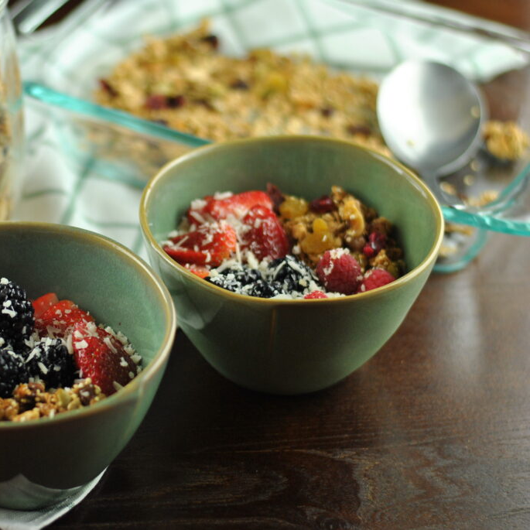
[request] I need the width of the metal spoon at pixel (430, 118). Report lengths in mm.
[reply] 59 mm, roughly.
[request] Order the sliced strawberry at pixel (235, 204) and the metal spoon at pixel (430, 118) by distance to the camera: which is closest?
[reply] The sliced strawberry is the nearer one.
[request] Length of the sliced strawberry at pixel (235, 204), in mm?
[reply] I'd say 33 mm.
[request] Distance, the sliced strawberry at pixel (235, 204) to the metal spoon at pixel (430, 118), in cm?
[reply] About 17.0 cm, straight-line.
